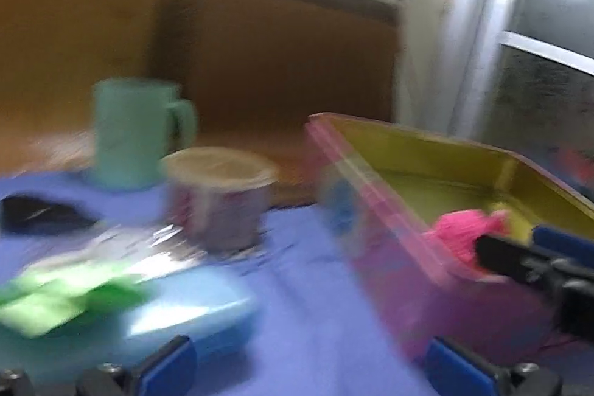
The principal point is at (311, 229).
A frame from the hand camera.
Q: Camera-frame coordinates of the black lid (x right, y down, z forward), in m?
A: (-0.228, -0.018, 0.308)
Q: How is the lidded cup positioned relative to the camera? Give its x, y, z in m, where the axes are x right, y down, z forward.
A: (-0.072, -0.024, 0.322)
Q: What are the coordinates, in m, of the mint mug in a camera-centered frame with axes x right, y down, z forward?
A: (-0.181, -0.095, 0.409)
